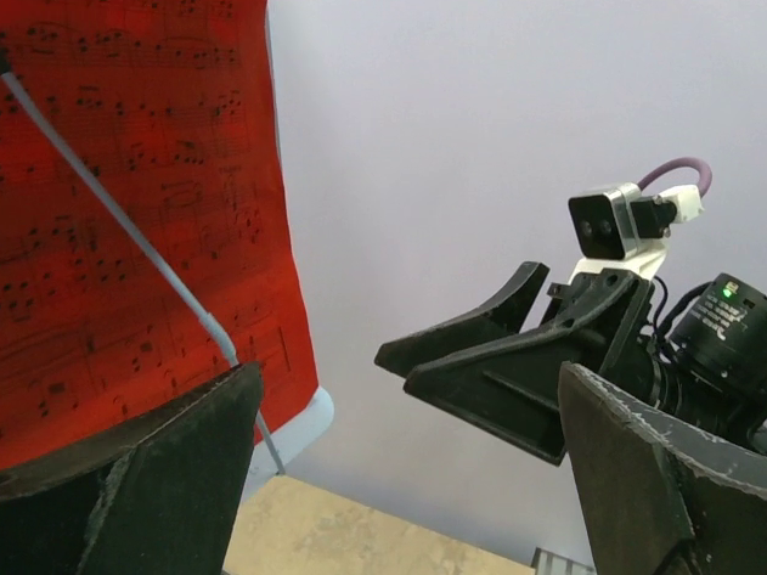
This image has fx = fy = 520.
### Distance, please: fingertips to the red page.
Measured from the fingertips, the red page is 12.1 centimetres away.

